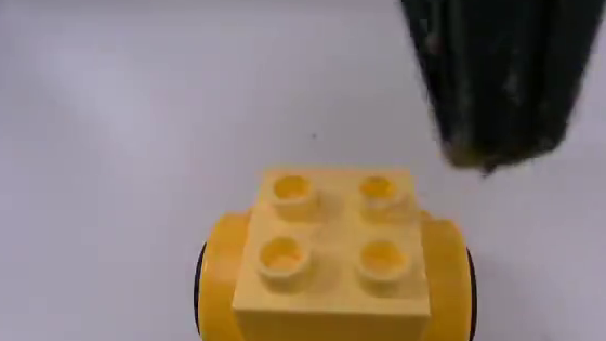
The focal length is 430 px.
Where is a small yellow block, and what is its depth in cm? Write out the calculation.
Position in the image: (331, 287)
Endpoints: (242, 265), (425, 268)
Span in the image = √((425 − 242)² + (268 − 265)²) = 183 px
True span ≈ 3.2 cm
Distance from the camera = focal length × true span ÷ span in the image = 430 × 3.2 ÷ 183 = 7.5 cm
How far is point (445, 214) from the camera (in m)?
0.137
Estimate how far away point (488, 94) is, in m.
0.041
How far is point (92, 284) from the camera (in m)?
0.126
